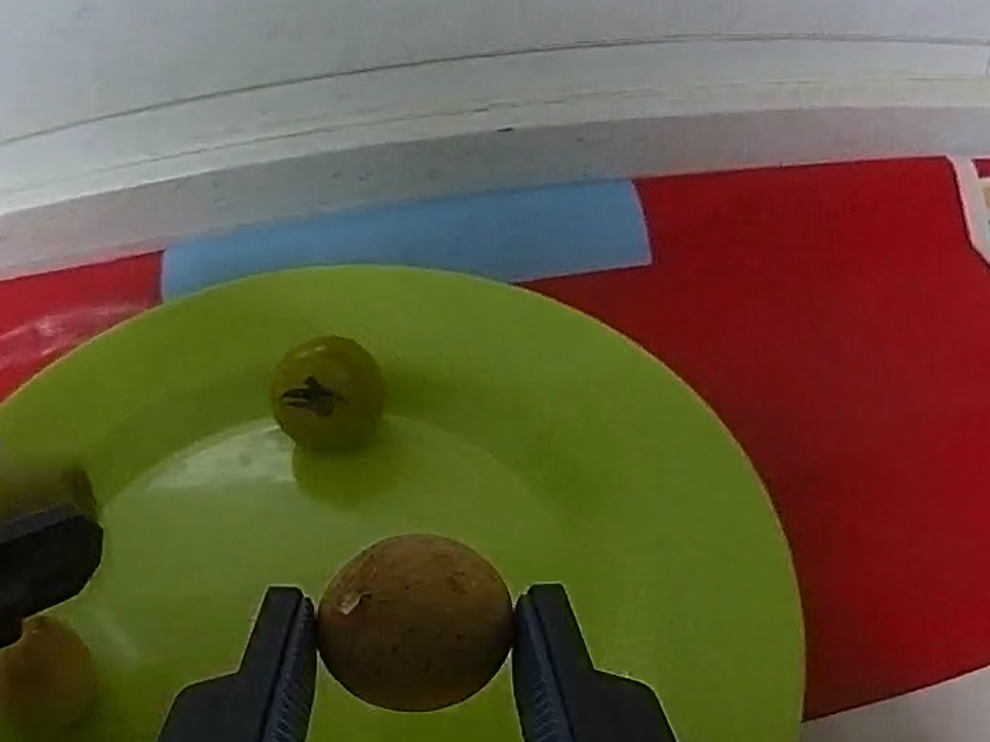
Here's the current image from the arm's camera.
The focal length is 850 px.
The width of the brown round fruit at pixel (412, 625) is 3 centimeters.
